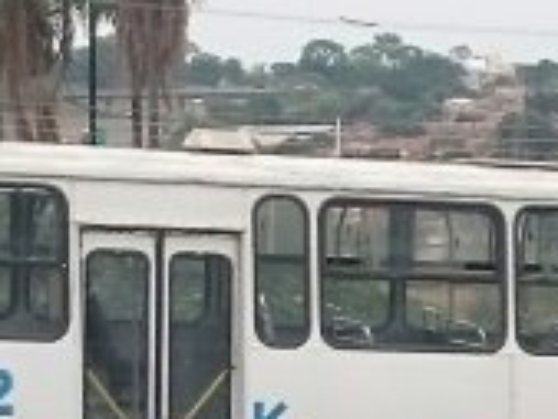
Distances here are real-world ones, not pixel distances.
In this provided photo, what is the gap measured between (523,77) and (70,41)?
48.1 ft

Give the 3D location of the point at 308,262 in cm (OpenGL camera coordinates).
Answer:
(16, -29, -1600)

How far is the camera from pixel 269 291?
1597 cm

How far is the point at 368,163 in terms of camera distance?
16.2m

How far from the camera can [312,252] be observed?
52.5ft

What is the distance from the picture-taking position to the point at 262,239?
52.4ft

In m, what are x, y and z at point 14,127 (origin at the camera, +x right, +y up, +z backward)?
(-5.56, 1.74, -62.40)

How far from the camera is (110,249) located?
15765 mm

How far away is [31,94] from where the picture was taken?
208ft

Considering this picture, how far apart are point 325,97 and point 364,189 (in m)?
51.5

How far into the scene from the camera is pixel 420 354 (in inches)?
634

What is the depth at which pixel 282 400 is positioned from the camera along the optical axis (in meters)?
15.9

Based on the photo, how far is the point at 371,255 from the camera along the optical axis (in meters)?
16.1

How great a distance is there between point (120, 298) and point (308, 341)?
1.05 metres

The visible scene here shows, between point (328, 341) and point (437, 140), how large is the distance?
137ft

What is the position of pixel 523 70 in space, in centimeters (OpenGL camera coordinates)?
(624, 356, -7428)
